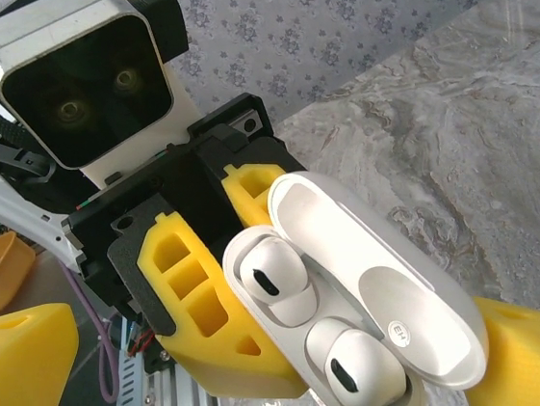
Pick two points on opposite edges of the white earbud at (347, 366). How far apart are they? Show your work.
Actual span ≈ 1.4 cm
Edge pixels: (328, 380), (382, 344)
Apparent span = √((382 - 328)² + (380 - 344)²) = 65 px
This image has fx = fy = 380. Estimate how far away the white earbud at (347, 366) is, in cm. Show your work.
Depth = focal length × actual span / apparent span = 380 × 1.4 / 65 = 8.2 cm
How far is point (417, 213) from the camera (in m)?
0.441
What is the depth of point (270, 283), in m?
0.091
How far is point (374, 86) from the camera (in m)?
0.637
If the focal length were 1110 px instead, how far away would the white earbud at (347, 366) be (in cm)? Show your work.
Depth = focal length × actual span / apparent span = 1110 × 1.4 / 65 = 23.9 cm
